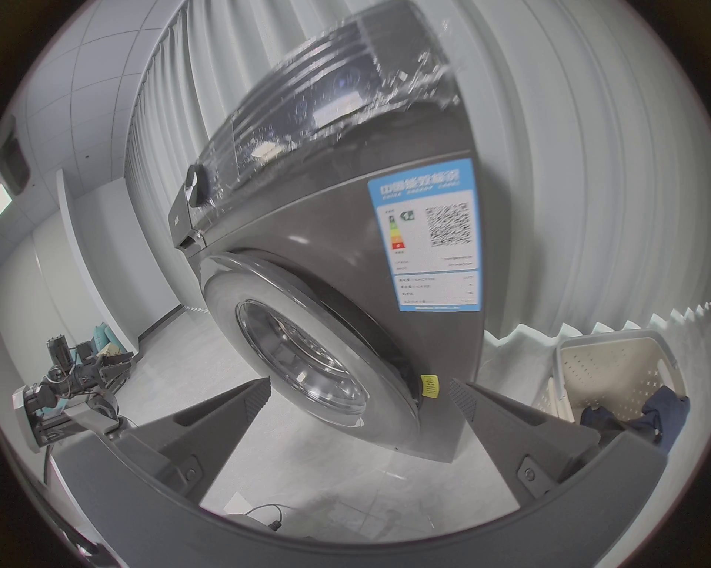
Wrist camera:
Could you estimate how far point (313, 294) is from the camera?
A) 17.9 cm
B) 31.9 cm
A
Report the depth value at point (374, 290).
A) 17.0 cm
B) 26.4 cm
A
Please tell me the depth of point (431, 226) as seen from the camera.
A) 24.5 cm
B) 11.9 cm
B
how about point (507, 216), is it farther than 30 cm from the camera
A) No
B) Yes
B
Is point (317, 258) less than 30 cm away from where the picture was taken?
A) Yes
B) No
A
